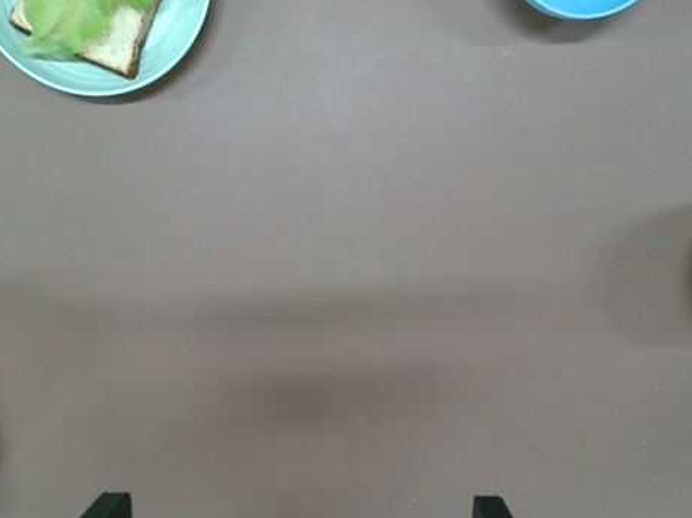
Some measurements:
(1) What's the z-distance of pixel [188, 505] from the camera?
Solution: 56.5 cm
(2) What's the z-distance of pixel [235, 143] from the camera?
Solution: 51.3 cm
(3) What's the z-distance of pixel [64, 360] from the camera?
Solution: 54.0 cm
